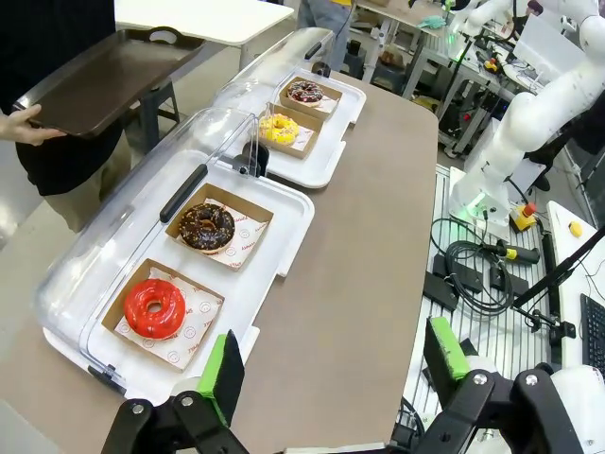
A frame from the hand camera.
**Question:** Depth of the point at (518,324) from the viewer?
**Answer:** I'd estimate 77.5 cm.

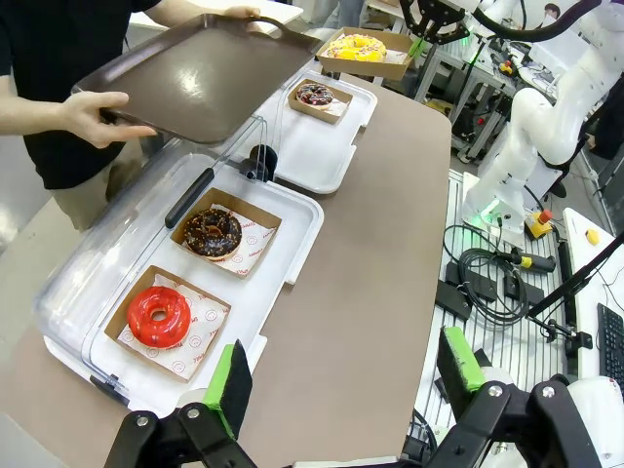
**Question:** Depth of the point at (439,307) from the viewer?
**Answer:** I'd estimate 77.4 cm.

